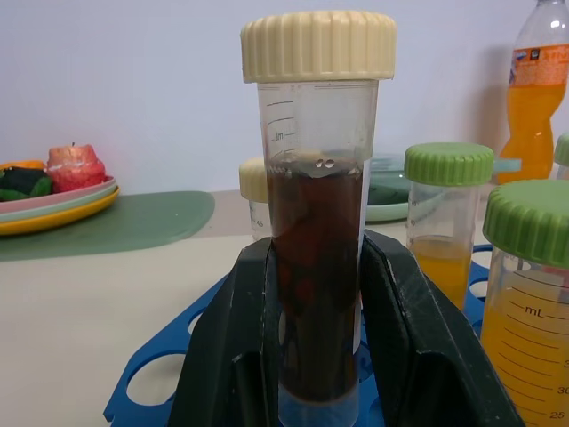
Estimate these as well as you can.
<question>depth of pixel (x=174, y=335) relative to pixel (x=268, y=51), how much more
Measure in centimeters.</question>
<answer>7.6 centimetres</answer>
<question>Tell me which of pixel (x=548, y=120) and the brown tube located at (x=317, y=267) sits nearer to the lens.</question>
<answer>the brown tube located at (x=317, y=267)</answer>
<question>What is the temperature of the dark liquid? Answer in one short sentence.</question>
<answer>I can't tell its temperature from a photo.</answer>
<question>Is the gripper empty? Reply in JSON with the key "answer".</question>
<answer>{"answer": "no"}</answer>
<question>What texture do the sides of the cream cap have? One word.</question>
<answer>Ridged</answer>
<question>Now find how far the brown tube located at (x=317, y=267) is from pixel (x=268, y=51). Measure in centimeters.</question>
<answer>4.8 centimetres</answer>
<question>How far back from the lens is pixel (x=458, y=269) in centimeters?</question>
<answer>15.2 centimetres</answer>
